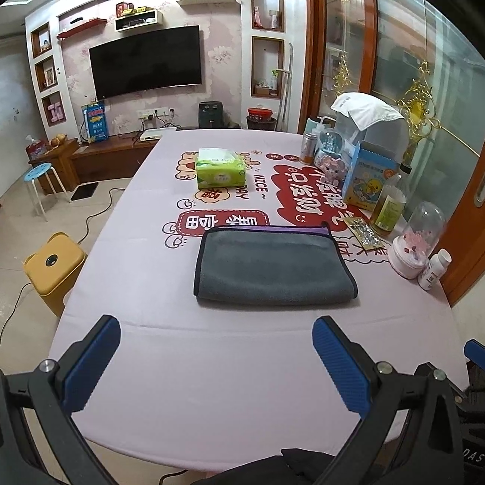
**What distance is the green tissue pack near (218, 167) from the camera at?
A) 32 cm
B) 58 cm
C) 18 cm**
B

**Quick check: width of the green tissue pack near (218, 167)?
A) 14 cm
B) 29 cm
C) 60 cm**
A

